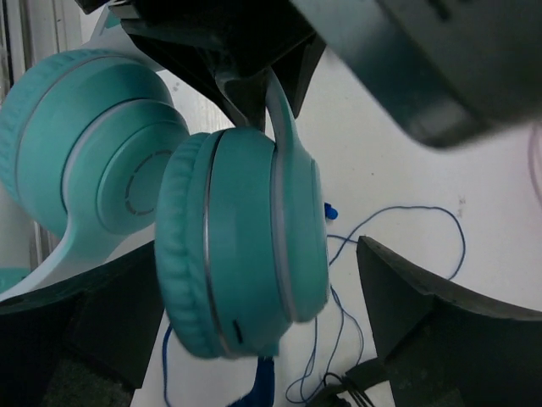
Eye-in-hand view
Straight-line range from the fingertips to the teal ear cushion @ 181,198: 6.0 cm.
